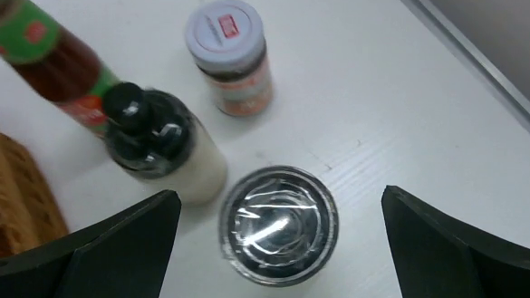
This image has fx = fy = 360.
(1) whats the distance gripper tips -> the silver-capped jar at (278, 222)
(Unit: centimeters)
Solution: Around 4.3 cm.
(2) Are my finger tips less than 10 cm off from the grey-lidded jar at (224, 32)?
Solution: No.
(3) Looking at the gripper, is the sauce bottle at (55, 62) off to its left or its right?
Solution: Left.
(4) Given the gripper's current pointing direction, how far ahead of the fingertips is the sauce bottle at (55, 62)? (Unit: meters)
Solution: Around 0.122 m.
